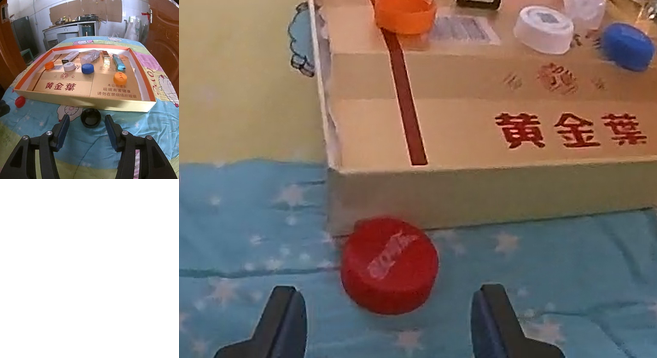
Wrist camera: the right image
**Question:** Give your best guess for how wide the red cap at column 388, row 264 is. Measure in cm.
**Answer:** 3.0

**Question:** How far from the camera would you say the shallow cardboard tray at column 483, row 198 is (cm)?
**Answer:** 17.0

